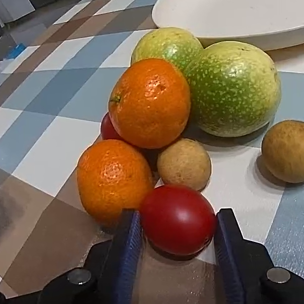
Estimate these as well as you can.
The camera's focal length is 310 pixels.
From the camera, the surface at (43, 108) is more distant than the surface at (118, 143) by 0.144 m.
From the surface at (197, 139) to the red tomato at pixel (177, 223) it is 0.069 m.
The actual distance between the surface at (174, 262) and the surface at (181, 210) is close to 0.031 m.
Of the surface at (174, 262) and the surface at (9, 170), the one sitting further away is the surface at (9, 170).
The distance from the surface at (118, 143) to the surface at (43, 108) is 0.174 m.
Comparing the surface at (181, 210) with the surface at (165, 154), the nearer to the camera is the surface at (181, 210).
